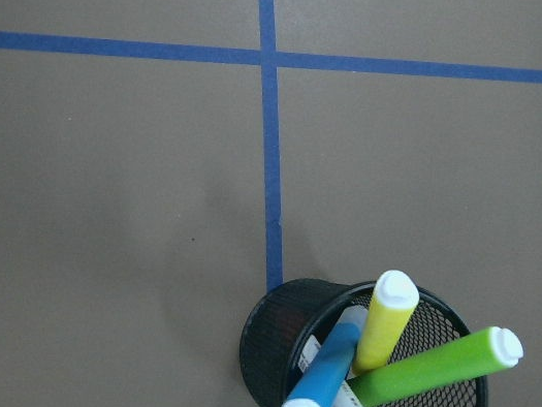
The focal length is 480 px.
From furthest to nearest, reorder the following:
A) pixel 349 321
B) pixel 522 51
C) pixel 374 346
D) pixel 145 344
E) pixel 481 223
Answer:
pixel 522 51 → pixel 481 223 → pixel 145 344 → pixel 349 321 → pixel 374 346

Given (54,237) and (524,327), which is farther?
(524,327)

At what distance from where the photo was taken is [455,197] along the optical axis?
1.056ft

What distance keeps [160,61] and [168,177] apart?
0.230 feet

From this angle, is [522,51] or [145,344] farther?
[522,51]

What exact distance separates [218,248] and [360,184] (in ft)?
0.327

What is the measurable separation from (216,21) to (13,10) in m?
0.116

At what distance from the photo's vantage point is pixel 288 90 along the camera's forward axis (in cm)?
29.9

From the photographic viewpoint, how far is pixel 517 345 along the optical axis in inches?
7.36

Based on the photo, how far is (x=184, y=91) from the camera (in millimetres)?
282

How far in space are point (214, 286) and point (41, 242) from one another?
0.318ft

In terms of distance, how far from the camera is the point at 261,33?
298 millimetres

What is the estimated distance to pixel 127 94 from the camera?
0.894 ft

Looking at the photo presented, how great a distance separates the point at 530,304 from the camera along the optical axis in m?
0.328

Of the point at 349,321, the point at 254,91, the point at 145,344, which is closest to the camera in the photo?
the point at 349,321

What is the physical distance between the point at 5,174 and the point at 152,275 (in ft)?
0.315

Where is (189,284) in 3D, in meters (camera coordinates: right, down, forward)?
(-0.046, 0.046, 0.271)

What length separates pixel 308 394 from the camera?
0.173 meters

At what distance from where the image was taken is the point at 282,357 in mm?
202

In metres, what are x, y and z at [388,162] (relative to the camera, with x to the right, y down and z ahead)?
(0.076, -0.027, 0.312)

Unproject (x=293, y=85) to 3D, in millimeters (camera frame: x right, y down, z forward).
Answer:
(14, -75, 300)

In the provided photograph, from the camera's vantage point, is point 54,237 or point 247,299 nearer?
point 54,237

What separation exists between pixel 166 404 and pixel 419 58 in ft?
0.884
